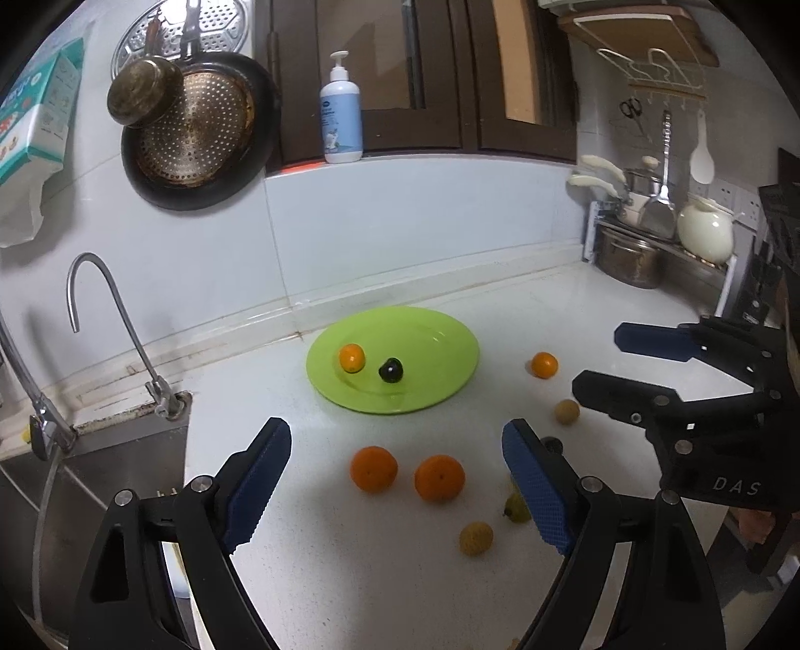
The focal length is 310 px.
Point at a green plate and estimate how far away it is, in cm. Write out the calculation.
Location: (434, 348)
Endpoints: (306, 360), (477, 360)
Size in pixels = 477 - 306 = 171 px
Physical size ≈ 21.3 cm
Distance = focal length · physical size / size in pixels = 310 · 21.3 / 171 = 38.6 cm
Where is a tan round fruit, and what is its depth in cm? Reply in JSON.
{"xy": [476, 538], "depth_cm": 18.4}
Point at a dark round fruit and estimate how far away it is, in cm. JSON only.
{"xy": [390, 371], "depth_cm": 34.7}
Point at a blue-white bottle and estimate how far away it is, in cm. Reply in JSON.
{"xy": [340, 98], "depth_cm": 32.9}
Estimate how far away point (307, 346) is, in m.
0.44
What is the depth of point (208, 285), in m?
0.39
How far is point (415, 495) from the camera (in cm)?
24.0
